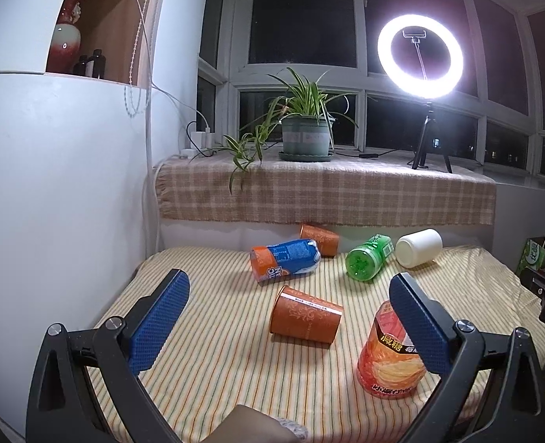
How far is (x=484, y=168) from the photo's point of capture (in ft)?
3.61

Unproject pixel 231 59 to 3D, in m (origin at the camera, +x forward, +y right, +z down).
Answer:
(1.030, -0.227, -0.823)

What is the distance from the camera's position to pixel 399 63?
1.602 feet

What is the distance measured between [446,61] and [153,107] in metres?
0.79

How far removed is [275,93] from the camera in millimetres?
1135

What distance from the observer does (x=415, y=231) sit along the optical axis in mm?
524

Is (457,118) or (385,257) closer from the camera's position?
(385,257)

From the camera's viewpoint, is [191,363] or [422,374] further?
[191,363]

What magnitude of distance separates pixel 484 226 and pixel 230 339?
720 millimetres

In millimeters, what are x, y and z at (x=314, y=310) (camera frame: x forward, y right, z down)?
(279, 50, 109)

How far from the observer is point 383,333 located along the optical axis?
0.19 meters

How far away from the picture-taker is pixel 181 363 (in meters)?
0.25

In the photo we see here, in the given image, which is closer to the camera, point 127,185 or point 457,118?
point 127,185

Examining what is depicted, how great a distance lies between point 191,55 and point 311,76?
25.81 inches

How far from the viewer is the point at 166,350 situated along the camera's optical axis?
266 mm

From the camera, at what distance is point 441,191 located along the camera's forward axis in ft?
1.58

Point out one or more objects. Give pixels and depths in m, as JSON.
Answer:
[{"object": "tall glossy red-orange snack canister", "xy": [390, 353], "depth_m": 0.183}, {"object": "smooth white cylindrical jar", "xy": [419, 248], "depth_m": 0.423}, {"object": "translucent green ribbed plastic bottle", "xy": [368, 257], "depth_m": 0.400}, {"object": "crumpled blue-and-orange can", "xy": [286, 260], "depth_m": 0.420}, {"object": "tabletop", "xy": [215, 368], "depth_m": 0.249}]

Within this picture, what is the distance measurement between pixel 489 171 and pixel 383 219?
4.416 ft
